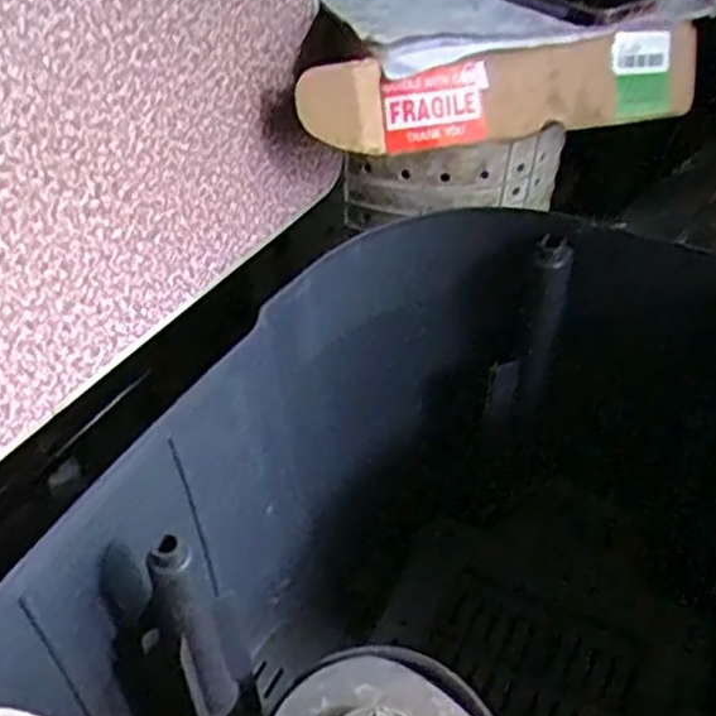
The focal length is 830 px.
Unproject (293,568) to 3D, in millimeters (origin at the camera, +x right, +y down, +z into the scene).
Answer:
(-53, 173, 676)

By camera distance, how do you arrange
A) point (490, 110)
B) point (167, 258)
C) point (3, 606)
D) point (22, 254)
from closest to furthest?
point (3, 606)
point (22, 254)
point (167, 258)
point (490, 110)

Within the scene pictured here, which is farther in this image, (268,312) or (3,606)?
(268,312)

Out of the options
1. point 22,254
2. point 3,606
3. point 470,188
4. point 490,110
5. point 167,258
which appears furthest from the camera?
point 470,188

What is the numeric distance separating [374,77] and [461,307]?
21.1 centimetres

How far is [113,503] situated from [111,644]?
0.302 ft

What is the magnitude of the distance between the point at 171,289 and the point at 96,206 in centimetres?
8.1

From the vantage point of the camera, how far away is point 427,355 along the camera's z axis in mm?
719

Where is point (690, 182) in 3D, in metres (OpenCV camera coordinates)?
(0.349, -0.185, 0.864)

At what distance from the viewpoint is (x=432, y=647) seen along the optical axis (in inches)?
26.69

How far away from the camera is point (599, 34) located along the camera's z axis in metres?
0.597

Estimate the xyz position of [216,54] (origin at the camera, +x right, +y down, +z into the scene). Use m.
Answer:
(-0.089, -0.191, 0.525)

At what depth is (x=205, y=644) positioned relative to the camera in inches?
19.05

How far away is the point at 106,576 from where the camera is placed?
1.482 feet

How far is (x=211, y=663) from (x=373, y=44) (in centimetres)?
40.3

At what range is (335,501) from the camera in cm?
72.6

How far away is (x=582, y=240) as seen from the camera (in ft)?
2.036

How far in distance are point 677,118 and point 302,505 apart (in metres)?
0.441

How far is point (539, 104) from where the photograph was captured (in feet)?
1.928

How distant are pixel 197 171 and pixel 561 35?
283 millimetres

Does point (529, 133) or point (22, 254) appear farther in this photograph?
point (529, 133)

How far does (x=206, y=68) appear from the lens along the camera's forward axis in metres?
0.521
